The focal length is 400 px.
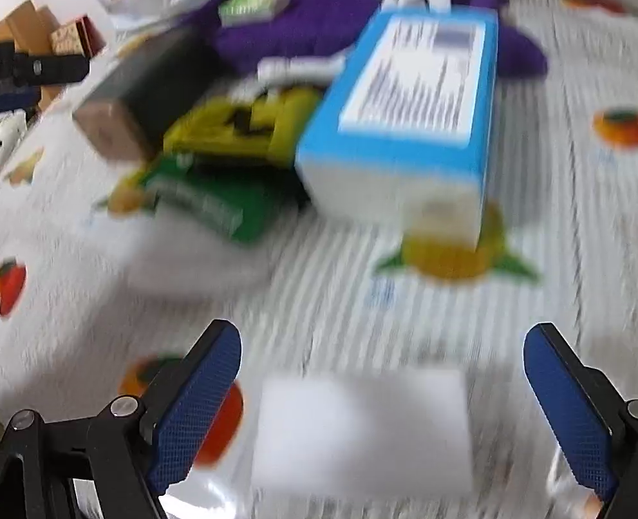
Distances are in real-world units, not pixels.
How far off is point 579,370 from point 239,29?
47.0 centimetres

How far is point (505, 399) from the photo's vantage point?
156 millimetres

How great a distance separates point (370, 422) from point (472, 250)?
0.339 feet

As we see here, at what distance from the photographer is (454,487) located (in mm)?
143

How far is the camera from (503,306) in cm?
17.9

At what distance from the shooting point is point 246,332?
21.0cm

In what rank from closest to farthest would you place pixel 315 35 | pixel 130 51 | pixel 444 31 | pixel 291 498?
pixel 291 498, pixel 444 31, pixel 315 35, pixel 130 51

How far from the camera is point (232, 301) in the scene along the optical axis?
0.22 metres

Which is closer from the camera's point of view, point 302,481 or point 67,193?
point 302,481

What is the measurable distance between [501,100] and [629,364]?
206 mm

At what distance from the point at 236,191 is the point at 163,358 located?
115mm

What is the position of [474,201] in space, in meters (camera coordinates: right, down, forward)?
(0.070, -0.026, 0.168)

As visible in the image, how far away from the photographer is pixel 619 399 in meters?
0.06

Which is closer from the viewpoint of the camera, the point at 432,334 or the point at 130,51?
the point at 432,334

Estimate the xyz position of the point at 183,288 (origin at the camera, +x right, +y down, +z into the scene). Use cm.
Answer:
(-8.4, 1.9, 23.6)

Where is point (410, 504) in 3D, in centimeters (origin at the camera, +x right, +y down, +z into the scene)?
(3.4, 10.7, 14.4)

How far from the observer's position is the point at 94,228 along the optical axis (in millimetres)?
290

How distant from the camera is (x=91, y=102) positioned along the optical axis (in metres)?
0.28

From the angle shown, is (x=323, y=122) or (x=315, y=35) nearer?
(x=323, y=122)

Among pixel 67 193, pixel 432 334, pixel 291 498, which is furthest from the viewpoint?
pixel 67 193

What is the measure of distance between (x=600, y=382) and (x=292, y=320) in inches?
6.13

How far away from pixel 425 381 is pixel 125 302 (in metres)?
0.19

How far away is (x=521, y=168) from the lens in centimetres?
21.8
